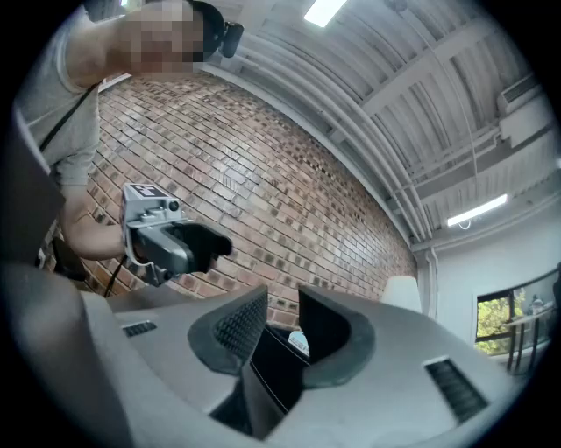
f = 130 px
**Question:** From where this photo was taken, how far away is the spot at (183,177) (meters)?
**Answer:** 0.526 meters from the camera.

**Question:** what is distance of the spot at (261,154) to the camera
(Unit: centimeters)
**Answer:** The spot at (261,154) sits about 81.6 centimeters away.

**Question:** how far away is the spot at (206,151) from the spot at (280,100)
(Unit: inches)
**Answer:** Around 59.1 inches.

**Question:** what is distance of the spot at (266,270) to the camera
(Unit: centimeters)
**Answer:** It's about 60.2 centimeters away.

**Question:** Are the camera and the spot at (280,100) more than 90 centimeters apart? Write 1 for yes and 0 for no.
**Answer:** 1

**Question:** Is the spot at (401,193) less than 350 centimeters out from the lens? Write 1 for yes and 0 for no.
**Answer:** 1

